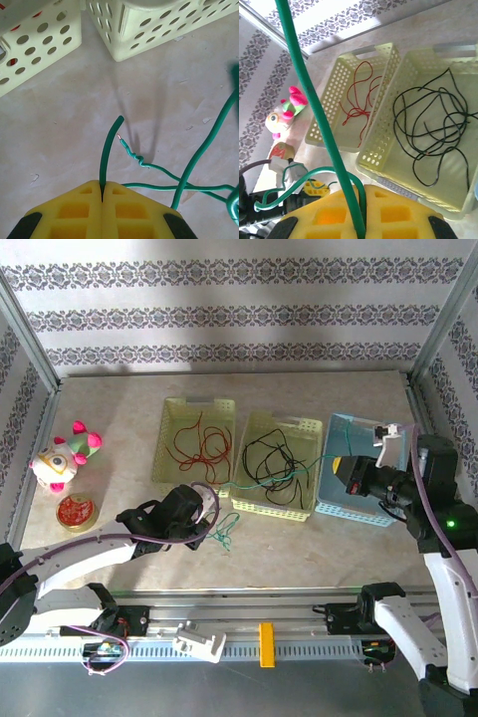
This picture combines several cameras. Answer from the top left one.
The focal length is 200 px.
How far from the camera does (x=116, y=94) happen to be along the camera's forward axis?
0.17 meters

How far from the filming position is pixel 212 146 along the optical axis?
0.17 metres

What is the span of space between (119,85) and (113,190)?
4.39 inches

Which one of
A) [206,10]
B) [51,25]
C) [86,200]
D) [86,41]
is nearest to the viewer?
[86,200]

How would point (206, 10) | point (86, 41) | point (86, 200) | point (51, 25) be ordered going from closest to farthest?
1. point (86, 200)
2. point (51, 25)
3. point (206, 10)
4. point (86, 41)

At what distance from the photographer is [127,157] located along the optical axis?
16.5 centimetres

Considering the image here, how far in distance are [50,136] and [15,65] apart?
0.06 meters

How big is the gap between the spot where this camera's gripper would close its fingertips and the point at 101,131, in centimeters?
7.8

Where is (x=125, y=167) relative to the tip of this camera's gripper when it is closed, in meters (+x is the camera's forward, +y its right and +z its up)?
(0.070, 0.013, -0.004)

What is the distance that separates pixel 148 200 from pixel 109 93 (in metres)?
0.12

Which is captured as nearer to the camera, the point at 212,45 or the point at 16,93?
the point at 16,93

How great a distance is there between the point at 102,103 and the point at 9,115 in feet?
0.27

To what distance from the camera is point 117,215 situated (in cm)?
7.1

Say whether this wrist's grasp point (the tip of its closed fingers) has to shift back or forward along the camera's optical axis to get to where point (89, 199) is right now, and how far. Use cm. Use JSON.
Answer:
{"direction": "back", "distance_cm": 2.0}

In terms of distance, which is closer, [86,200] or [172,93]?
[86,200]

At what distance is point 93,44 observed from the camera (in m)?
0.18

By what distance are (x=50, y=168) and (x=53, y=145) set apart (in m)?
0.02

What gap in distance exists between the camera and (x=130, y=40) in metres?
0.14

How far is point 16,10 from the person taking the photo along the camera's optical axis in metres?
0.09

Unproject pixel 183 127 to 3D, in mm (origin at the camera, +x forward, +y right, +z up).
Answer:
(175, 55, -7)

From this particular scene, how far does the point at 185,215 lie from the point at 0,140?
0.537 feet

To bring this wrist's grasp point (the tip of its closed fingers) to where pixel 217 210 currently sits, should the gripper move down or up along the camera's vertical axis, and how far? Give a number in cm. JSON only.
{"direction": "down", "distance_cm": 3.9}

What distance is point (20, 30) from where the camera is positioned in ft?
0.34

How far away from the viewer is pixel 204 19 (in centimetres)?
17.5

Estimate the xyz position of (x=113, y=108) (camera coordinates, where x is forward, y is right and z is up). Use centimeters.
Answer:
(17.1, -0.6, 1.0)

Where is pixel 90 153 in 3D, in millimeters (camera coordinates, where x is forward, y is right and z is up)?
(162, -24, -28)

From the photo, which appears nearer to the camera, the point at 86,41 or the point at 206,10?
the point at 206,10
